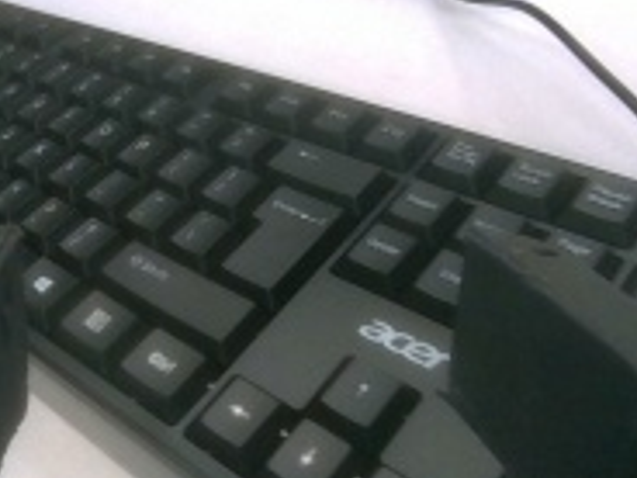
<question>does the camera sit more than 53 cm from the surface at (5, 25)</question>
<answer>No.</answer>
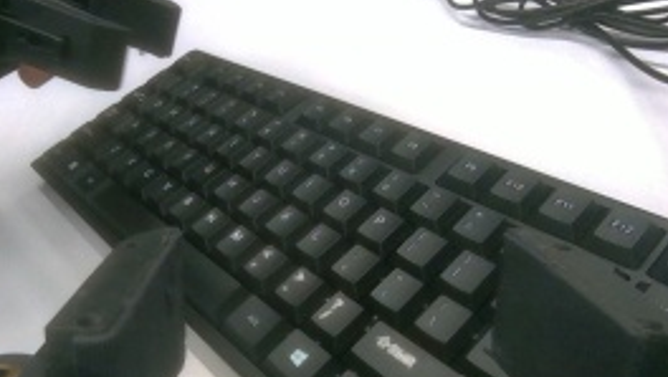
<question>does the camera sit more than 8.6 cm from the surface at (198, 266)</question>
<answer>Yes.</answer>
